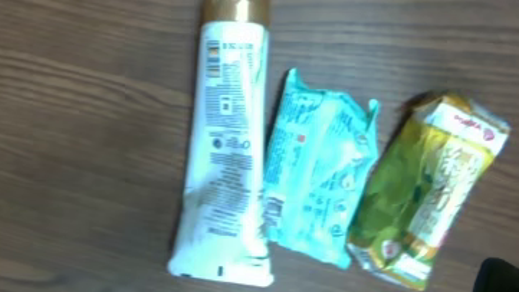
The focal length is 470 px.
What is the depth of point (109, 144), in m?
0.367
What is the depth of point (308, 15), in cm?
36.5
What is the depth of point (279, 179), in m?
0.341
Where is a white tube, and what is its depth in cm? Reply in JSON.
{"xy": [222, 246], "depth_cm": 33.2}
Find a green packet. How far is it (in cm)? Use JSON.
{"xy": [324, 154], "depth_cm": 34.1}
